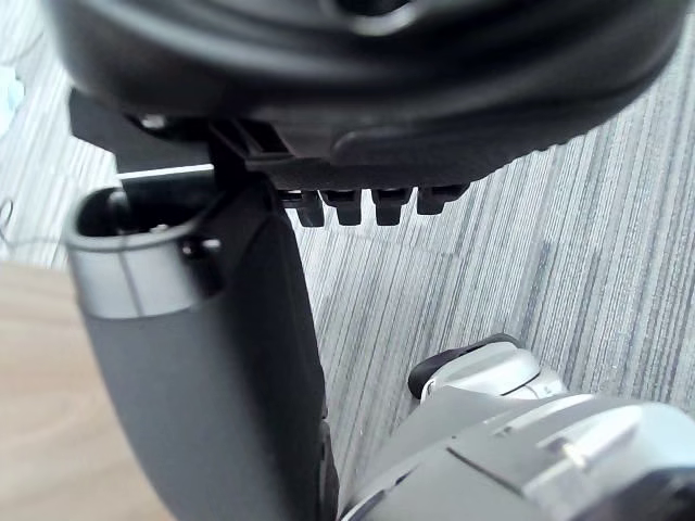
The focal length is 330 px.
From where the camera is, is point (x=76, y=156) the more distant one compared to point (x=439, y=286)? Reply YES or NO.
YES
Quick sanity check: point (x=279, y=62) more than 60 mm out from the camera? Reply YES or NO.
NO
Tell me the distance from the viewpoint to point (x=291, y=307).
68 mm
Camera-to-point (x=26, y=280) range?
263 mm
How far is point (x=513, y=456) from point (x=291, y=307)?
88 mm
